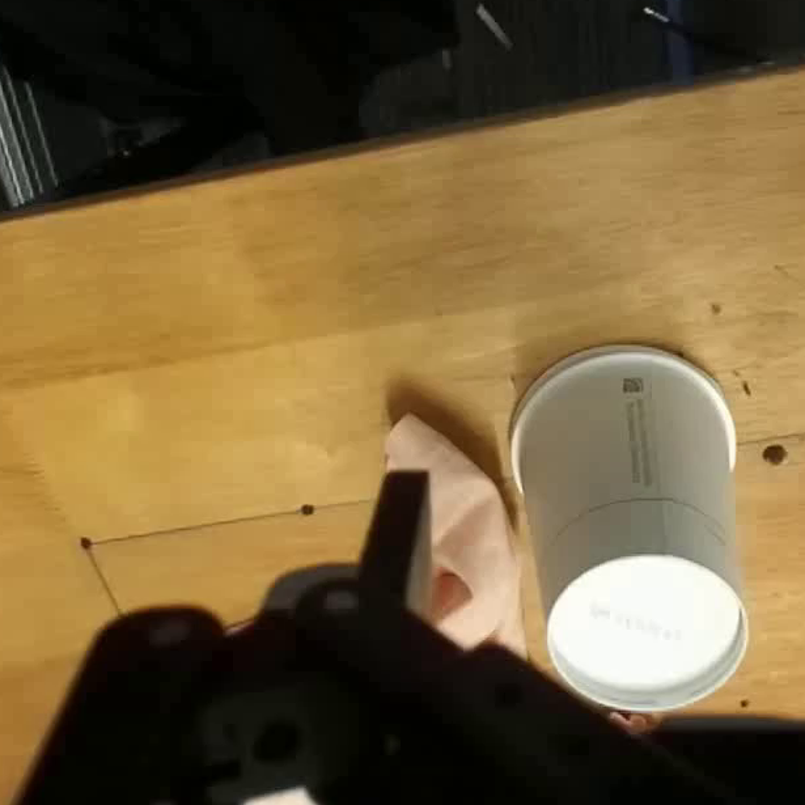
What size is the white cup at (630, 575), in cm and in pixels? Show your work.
Physical span ≈ 13.2 cm
Edges: (616, 345), (639, 710)
Span in the image = √((639 − 616)² + (710 − 345)²) = 366 px
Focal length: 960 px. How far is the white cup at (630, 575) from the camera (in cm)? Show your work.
Distance = focal length × physical span ÷ span in the image = 960 × 13.2 ÷ 366 = 34.6 cm
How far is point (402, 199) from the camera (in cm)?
35.3
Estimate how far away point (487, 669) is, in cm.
9.4
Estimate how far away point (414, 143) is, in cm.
34.6
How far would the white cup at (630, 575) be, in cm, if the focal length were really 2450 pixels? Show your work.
Distance = focal length × physical span ÷ span in the image = 2450 × 13.2 ÷ 366 = 88.4 cm
